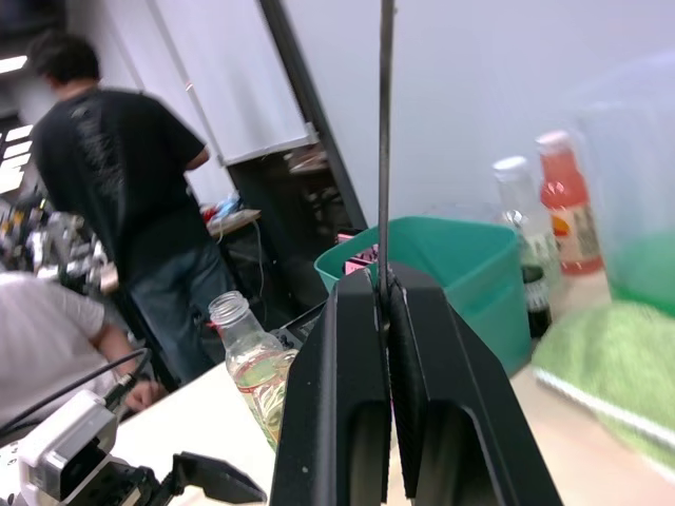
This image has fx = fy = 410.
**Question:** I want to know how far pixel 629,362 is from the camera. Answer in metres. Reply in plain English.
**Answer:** The z-distance from the camera to pixel 629,362 is 0.349 m.

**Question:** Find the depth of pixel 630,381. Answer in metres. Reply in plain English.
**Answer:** From the lens, pixel 630,381 is about 0.342 m away.

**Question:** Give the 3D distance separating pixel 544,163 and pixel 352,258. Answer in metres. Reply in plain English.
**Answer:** As the crow flies, pixel 544,163 to pixel 352,258 is 0.283 m.

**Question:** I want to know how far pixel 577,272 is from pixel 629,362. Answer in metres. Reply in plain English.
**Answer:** The segment joining pixel 577,272 and pixel 629,362 has a length of 0.231 m.

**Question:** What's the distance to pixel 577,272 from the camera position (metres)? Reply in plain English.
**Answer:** The depth of pixel 577,272 is 0.557 m.

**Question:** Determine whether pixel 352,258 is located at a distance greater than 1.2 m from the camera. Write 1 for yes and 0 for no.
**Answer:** 0

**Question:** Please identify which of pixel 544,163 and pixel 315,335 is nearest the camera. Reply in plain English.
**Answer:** Comparing pixel 544,163 with pixel 315,335, the nearer to the camera is pixel 315,335.

